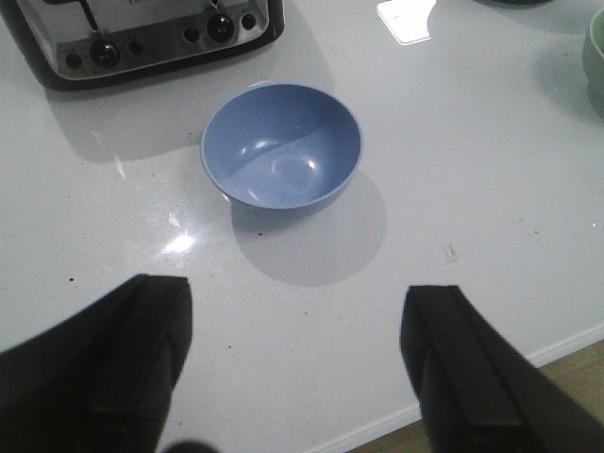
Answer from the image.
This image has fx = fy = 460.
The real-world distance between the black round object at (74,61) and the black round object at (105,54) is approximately 3.1 cm.
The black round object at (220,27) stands 5.9 cm high.
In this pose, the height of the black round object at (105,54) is 5.7 cm.
